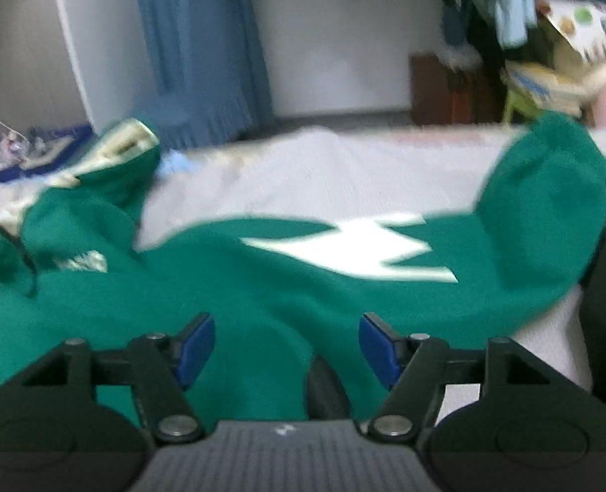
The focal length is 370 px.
### Who's farther from the camera here, the point at column 94, row 125 or the point at column 416, row 203?
point at column 94, row 125

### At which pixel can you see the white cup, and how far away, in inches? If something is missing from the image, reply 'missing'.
missing

### From where the camera stands, is the point at column 134, row 24 or the blue curtain closer? If something is missing from the image, reply 'missing'.
blue curtain

